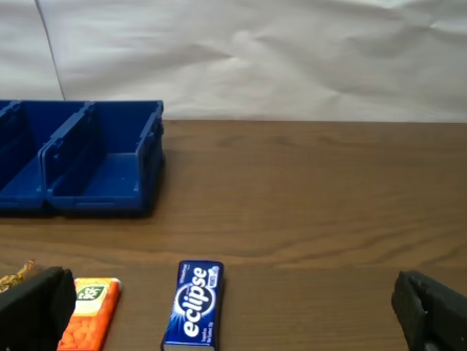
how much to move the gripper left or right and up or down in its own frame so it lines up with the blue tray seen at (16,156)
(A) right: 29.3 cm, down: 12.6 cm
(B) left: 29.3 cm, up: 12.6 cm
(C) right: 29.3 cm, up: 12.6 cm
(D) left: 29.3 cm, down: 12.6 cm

(D)

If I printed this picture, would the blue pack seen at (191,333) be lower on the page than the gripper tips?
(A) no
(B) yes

(B)

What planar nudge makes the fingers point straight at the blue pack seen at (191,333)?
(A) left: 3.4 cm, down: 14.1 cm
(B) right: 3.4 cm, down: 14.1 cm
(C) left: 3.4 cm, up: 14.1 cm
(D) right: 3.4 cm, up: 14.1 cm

(A)

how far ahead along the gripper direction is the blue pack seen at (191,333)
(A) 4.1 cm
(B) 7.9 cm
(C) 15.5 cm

(B)

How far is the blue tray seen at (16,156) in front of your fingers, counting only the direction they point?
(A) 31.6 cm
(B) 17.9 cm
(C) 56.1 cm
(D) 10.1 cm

(A)

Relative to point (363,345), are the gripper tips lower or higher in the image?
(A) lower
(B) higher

(B)

